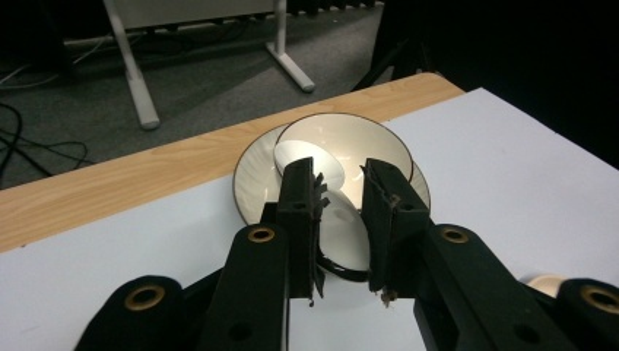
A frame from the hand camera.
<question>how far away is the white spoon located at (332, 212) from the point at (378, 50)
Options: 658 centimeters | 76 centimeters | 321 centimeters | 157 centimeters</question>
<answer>157 centimeters</answer>
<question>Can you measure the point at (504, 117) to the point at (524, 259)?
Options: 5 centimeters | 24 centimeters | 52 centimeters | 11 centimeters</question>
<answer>24 centimeters</answer>
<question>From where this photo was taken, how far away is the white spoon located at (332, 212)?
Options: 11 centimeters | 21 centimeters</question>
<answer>11 centimeters</answer>
